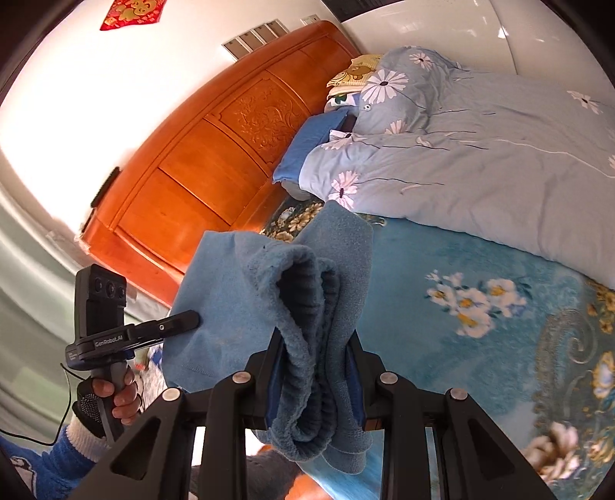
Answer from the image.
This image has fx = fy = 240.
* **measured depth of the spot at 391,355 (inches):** 17.3
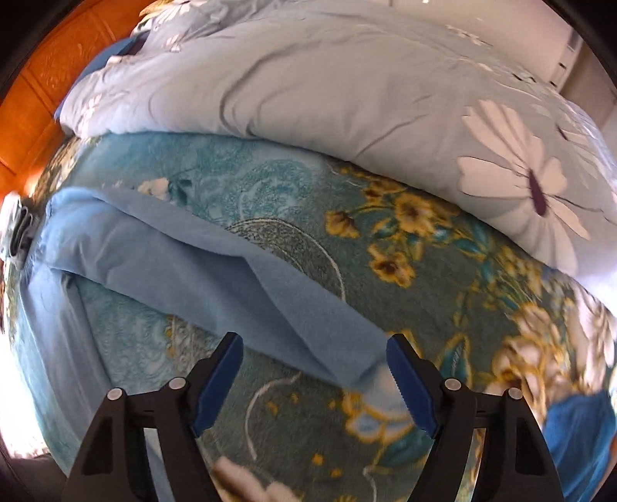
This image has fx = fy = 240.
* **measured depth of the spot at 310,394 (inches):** 6.3
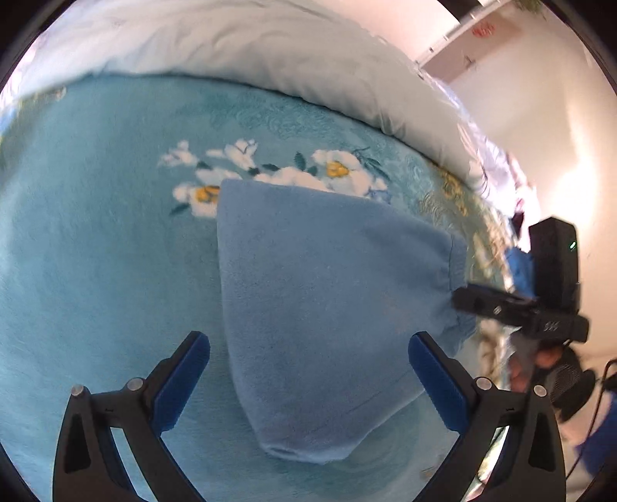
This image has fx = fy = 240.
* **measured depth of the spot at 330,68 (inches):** 8.8
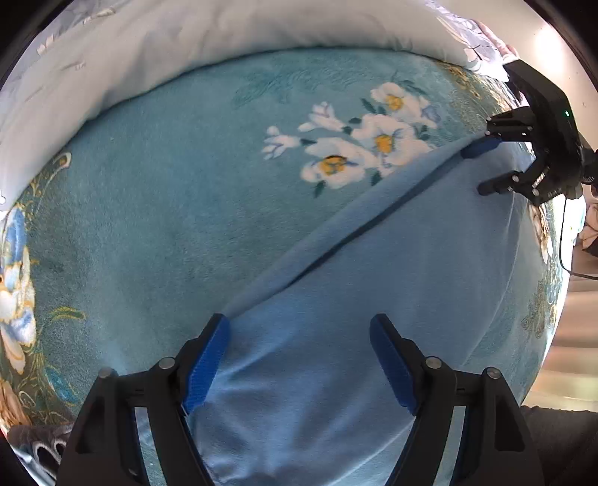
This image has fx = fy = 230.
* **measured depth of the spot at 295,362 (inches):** 4.8
